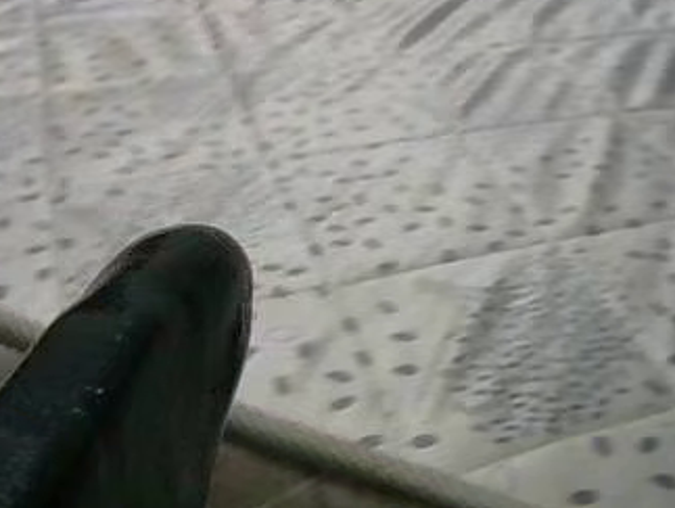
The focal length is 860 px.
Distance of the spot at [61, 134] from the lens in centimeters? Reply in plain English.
Roughly 43.8 centimetres.
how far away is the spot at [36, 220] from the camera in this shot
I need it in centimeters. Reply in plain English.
Looks like 37.9 centimetres.
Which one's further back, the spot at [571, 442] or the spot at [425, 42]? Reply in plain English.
The spot at [425, 42] is the farther one.
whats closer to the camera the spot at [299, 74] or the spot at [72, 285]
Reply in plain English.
Should be the spot at [72, 285].
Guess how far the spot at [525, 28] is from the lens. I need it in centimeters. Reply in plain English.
The camera is 55.0 centimetres from the spot at [525, 28].
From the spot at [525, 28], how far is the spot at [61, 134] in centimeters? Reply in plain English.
About 29.4 centimetres apart.
